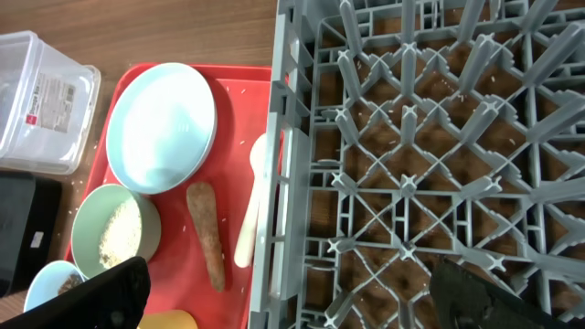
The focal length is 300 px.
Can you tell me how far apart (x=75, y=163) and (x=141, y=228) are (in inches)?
8.67

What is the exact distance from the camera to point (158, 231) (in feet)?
1.244

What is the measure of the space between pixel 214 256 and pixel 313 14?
29.8 centimetres

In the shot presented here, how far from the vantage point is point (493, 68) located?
28.8cm

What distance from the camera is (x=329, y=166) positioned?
32.2 cm

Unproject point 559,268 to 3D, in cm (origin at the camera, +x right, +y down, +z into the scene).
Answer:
(20.7, 8.0, 22.5)

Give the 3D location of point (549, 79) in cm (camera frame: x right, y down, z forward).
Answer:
(23.5, -7.6, 26.5)

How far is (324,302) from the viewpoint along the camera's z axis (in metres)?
0.301

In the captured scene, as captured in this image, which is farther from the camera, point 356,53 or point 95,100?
point 95,100

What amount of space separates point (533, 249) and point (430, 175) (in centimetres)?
9.9

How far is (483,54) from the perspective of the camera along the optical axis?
231 mm

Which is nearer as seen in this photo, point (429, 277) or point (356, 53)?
point (429, 277)

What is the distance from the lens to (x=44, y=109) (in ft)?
1.376

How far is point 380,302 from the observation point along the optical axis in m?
0.282

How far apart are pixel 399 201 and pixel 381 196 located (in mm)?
18

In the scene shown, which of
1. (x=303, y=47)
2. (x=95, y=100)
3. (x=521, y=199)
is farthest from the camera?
(x=95, y=100)

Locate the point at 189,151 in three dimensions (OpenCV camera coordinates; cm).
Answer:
(-13.2, -1.6, 39.3)

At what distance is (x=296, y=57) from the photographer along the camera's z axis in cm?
30.0

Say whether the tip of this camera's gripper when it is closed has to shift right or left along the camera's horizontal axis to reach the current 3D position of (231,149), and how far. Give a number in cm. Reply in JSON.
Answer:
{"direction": "left", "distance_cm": 7.3}

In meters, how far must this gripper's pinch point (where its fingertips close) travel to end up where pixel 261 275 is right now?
0.148

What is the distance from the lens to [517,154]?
263 millimetres

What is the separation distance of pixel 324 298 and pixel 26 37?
0.534 meters

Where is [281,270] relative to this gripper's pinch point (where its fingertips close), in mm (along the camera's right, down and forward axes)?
(-7, 59, 165)

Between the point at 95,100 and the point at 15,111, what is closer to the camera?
the point at 15,111

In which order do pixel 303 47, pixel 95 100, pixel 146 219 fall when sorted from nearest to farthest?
pixel 303 47
pixel 146 219
pixel 95 100

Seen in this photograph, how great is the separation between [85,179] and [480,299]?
537 millimetres

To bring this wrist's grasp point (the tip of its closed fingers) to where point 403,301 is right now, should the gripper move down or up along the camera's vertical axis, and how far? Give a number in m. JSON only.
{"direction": "down", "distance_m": 0.094}
